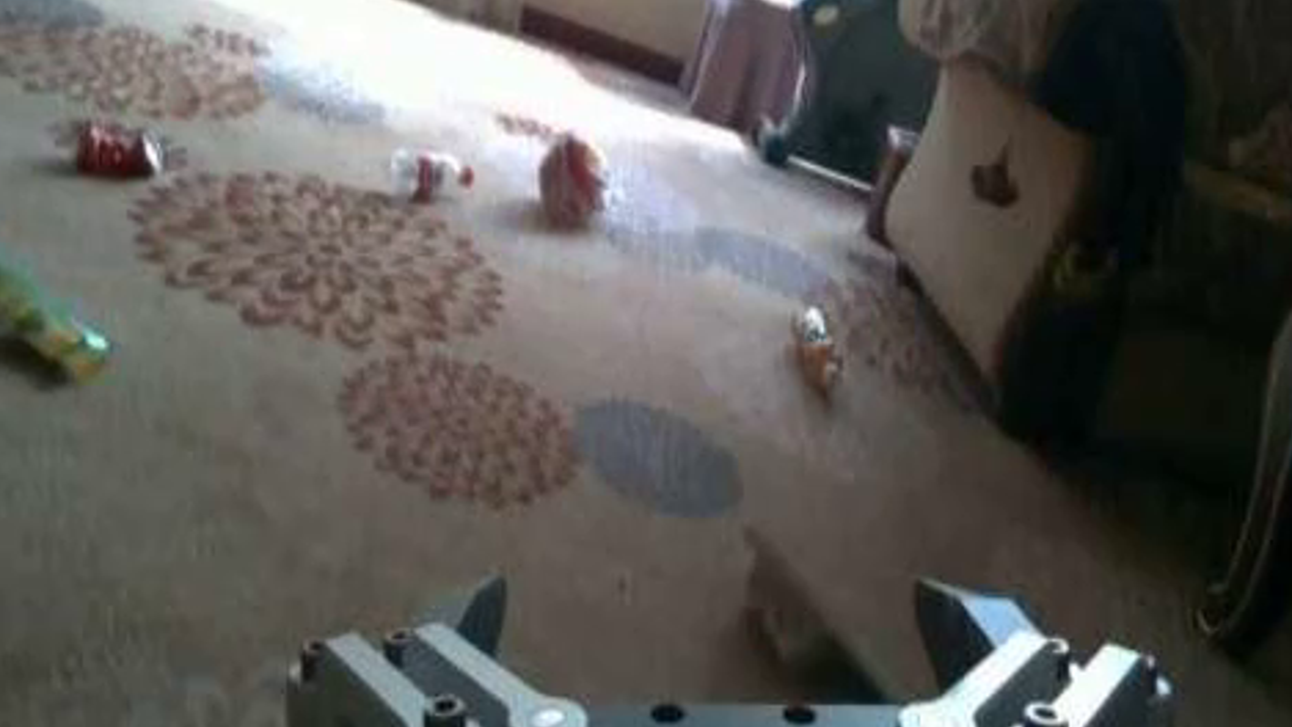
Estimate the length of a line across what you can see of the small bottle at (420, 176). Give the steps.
True size ≈ 16.7 cm
Endpoints: (392, 176), (472, 176)
Size in the image = 472 − 392 = 80 px
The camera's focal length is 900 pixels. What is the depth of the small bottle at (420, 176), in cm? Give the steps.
Distance = focal length × true size / size in the image = 900 × 16.7 / 80 = 187.9 cm
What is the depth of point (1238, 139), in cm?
208.9
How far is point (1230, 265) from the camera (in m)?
1.589
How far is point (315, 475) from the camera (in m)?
0.954
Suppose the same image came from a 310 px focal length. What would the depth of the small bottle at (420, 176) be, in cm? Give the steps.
Distance = focal length × true size / size in the image = 310 × 16.7 / 80 = 64.7 cm
